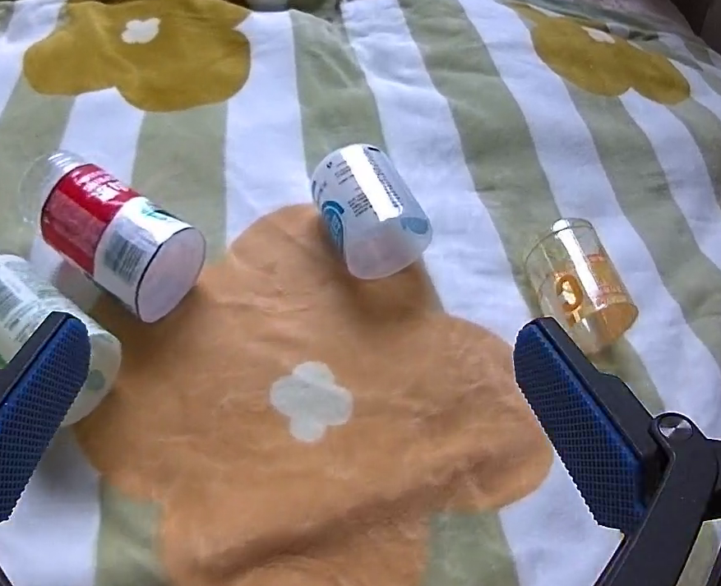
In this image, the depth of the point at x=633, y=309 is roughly 0.297 metres.
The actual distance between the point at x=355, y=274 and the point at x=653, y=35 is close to 0.739 metres.
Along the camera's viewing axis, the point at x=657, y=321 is 0.351 metres out.
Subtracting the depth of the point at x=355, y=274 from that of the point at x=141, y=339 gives -0.045 metres.
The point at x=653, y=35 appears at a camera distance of 0.678 metres.
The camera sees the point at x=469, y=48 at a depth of 0.480 metres.
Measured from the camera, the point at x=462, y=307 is 0.331 metres away.
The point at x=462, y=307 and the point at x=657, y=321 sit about 0.168 metres from each other.
